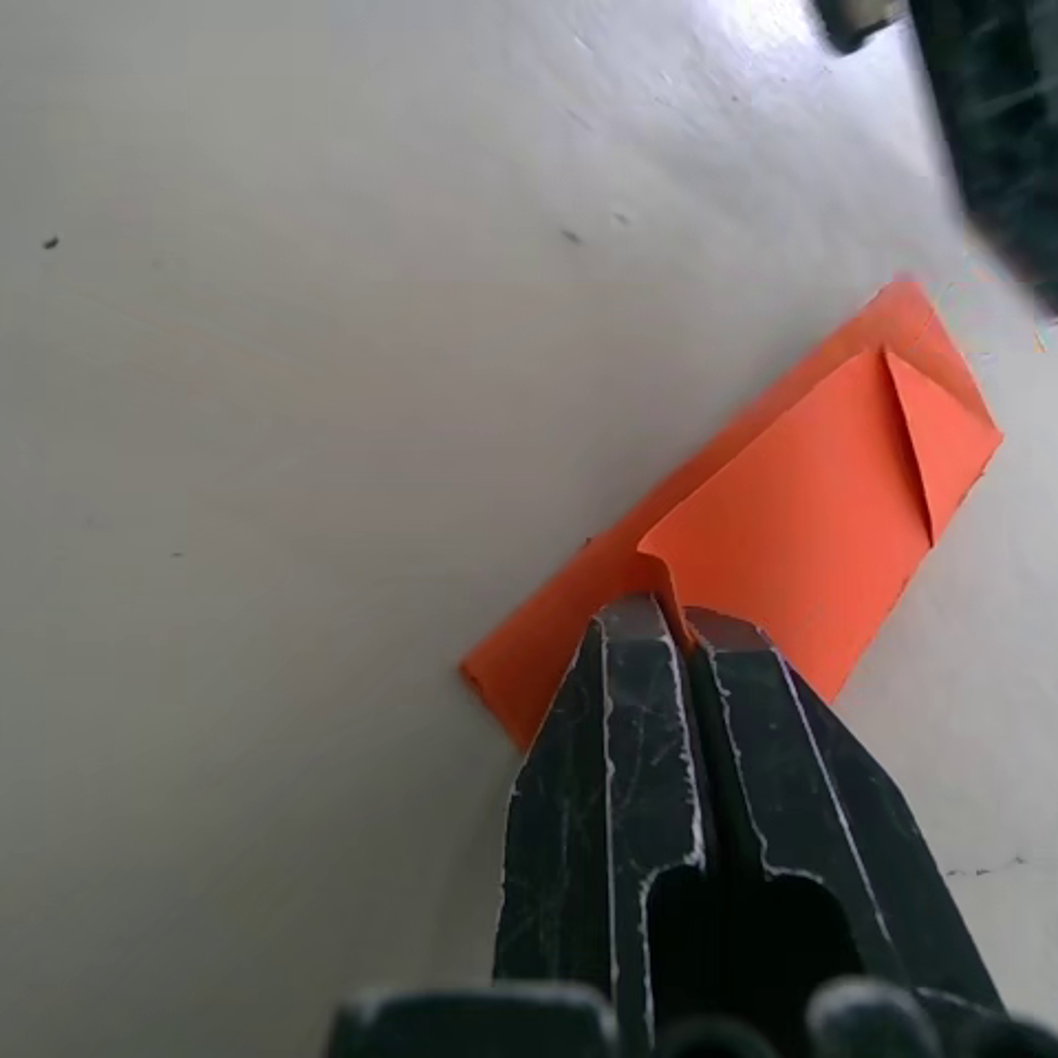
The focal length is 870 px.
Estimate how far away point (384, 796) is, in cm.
8.7
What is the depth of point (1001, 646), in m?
0.160
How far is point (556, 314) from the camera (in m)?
0.130
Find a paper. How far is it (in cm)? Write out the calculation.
Pixel: (810, 497)
Endpoints: (677, 468), (851, 670)
Apparent size = √((851 - 677)² + (670 - 468)²) = 267 px
True size ≈ 3.9 cm
Distance = focal length · true size / apparent size = 870 · 3.9 / 267 = 12.7 cm
